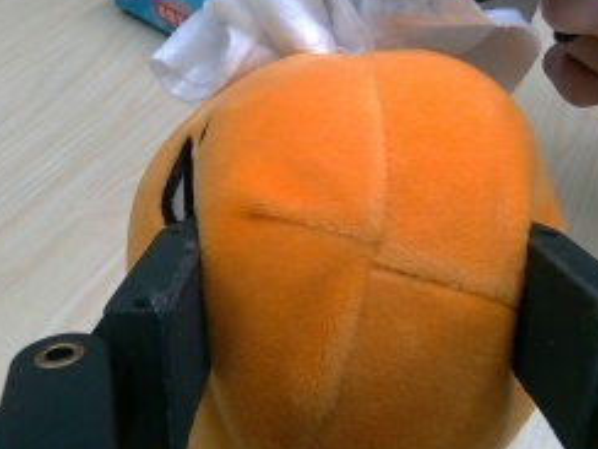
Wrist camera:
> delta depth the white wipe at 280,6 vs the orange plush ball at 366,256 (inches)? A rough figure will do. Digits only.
2
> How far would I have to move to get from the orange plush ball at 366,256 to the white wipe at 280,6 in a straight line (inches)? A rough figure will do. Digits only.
3
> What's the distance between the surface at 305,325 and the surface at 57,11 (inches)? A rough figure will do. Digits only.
16
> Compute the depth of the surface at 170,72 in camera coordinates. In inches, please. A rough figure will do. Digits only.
5
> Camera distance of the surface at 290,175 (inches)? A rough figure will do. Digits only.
3
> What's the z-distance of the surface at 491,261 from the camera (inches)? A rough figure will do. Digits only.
3
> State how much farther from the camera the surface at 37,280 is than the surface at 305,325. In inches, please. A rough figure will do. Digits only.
6
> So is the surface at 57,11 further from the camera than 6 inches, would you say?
Yes
